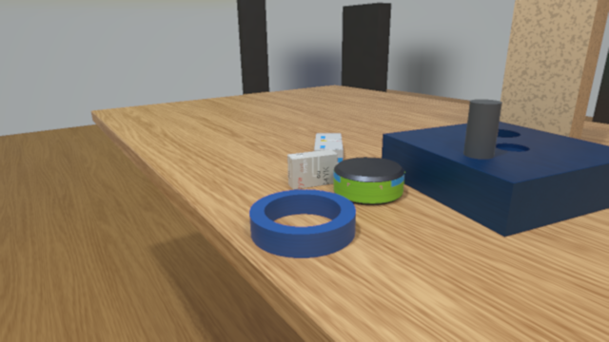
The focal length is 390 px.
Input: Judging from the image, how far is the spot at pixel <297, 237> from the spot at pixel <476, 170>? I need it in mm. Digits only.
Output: 198
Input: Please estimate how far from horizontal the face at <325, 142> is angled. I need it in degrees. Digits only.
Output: 0
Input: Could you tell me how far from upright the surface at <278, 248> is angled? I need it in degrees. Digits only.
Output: 0
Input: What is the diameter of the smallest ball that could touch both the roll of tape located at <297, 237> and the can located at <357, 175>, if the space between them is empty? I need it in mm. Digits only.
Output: 31
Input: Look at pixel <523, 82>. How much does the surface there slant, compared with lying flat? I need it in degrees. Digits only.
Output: 90
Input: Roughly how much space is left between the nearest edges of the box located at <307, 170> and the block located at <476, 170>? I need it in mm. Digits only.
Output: 77
